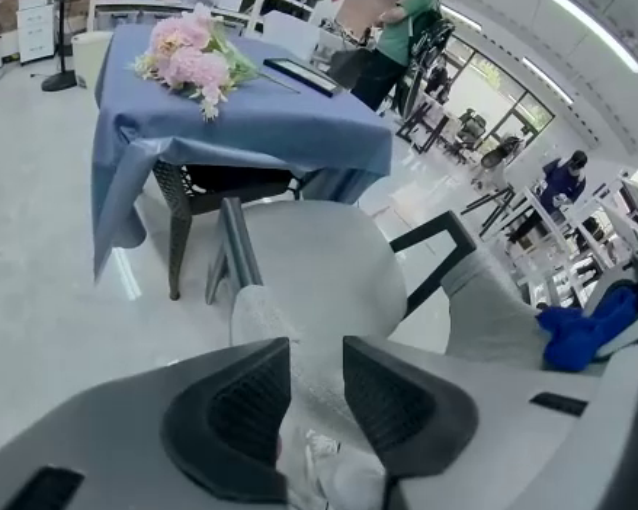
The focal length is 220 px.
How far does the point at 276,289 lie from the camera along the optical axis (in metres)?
0.38

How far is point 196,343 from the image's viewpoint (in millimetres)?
641

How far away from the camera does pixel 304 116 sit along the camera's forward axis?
1.075 feet

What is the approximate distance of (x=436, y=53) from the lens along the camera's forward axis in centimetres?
120.4

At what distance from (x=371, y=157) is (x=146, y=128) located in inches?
19.93

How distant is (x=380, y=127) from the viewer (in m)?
0.48

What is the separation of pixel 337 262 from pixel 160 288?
630 millimetres

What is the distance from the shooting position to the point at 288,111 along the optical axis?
305 mm

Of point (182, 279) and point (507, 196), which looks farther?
point (507, 196)

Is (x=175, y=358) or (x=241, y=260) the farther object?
(x=175, y=358)

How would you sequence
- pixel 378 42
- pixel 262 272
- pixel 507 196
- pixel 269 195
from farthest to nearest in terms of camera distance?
1. pixel 507 196
2. pixel 378 42
3. pixel 269 195
4. pixel 262 272

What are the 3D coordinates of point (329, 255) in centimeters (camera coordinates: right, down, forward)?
(2.2, 0.0, 46.9)

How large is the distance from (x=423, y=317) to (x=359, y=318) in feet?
3.36

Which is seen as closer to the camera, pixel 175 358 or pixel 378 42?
pixel 175 358

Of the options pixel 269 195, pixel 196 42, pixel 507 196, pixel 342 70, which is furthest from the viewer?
pixel 507 196

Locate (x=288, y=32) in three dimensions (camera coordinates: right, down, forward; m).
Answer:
(-0.229, -1.654, 1.149)

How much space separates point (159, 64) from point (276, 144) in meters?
0.22

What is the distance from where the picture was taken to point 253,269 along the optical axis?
6.97 inches

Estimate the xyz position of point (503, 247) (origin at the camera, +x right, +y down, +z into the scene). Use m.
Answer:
(2.562, -0.043, 2.527)

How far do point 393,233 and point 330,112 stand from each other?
1219 millimetres

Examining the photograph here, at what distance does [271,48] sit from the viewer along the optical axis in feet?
1.82

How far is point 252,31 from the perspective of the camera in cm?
211.3

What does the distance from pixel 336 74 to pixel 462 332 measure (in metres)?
1.98
